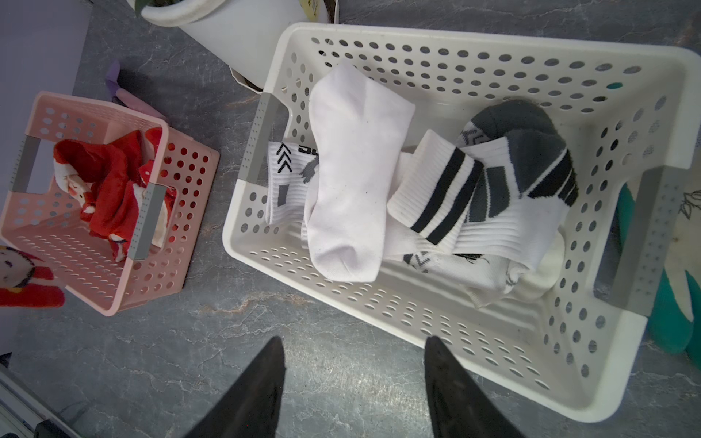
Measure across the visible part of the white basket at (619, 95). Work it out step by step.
Real span ~ 20.7 cm
Edge pixels: (416, 344), (502, 35)
Span in the image = sqrt((502 - 416)**2 + (344 - 35)**2) = 321 px
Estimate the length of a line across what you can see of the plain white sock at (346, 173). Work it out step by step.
Real span ~ 16.0 cm
Edge pixels: (324, 275), (367, 78)
Span in the image = sqrt((367 - 324)**2 + (275 - 78)**2) = 202 px
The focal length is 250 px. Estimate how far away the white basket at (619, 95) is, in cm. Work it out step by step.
Depth = focal length * real span / span in the image = 250 * 20.7 / 321 = 16.1 cm
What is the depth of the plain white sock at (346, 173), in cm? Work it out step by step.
Depth = focal length * real span / span in the image = 250 * 16.0 / 202 = 19.8 cm
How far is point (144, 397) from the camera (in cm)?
34.1
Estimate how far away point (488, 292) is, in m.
0.204
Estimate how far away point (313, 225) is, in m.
0.214
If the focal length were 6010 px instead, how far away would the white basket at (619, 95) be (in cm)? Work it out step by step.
Depth = focal length * real span / span in the image = 6010 * 20.7 / 321 = 387.6 cm
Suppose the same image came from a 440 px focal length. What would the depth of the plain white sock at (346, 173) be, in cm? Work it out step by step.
Depth = focal length * real span / span in the image = 440 * 16.0 / 202 = 34.9 cm
